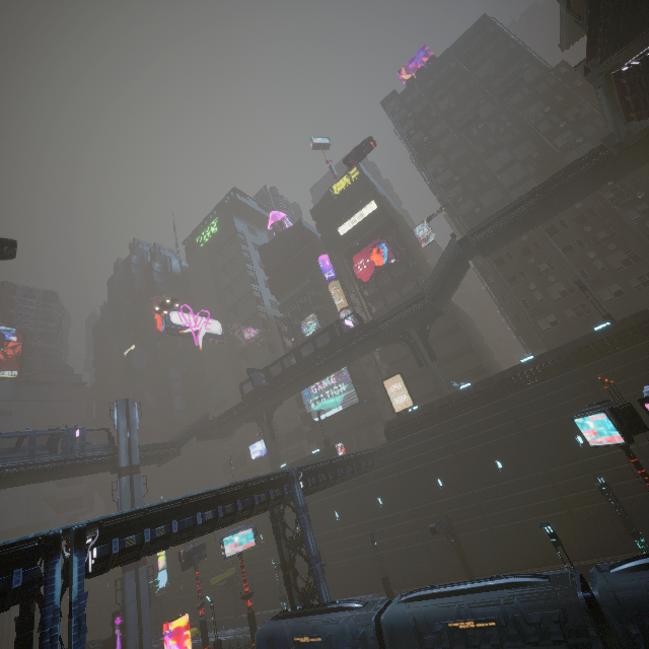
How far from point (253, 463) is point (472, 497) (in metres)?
46.4

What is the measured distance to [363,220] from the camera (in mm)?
52969

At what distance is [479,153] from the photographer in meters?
42.6

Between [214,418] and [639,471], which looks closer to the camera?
[639,471]

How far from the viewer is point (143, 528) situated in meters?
15.3

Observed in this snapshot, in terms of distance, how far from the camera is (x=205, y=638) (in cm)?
2692

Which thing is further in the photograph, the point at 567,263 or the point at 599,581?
the point at 567,263

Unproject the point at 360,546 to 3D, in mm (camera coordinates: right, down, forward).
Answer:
(3644, 22426, 32844)

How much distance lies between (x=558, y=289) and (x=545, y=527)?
29.9 meters

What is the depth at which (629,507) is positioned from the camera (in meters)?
22.3

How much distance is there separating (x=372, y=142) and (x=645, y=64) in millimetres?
23994

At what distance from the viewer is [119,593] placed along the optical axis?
2216 inches

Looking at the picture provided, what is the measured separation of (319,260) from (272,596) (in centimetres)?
4945

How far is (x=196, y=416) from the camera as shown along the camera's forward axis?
257ft

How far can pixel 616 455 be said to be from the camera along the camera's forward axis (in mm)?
23109

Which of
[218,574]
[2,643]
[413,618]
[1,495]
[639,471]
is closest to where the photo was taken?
[639,471]

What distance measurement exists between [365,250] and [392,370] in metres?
18.6

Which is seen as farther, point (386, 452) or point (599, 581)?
point (386, 452)

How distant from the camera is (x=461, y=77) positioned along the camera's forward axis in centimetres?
4809

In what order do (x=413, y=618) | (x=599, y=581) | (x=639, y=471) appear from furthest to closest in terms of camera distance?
(x=413, y=618), (x=639, y=471), (x=599, y=581)

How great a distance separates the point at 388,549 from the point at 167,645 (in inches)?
1041

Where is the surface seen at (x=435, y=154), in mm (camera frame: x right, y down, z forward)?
(15987, -24454, 46719)

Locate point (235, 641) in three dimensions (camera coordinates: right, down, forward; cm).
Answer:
(-875, 3123, 3198)
